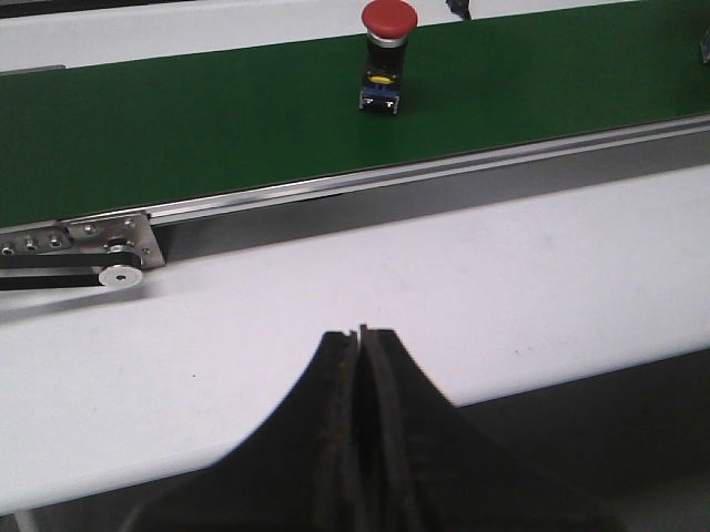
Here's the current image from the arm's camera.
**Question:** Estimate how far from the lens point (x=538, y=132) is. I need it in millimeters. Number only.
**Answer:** 414

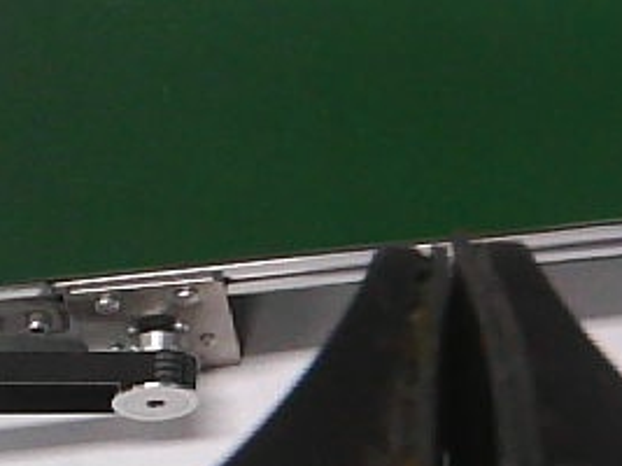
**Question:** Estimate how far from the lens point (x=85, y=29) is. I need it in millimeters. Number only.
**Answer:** 422

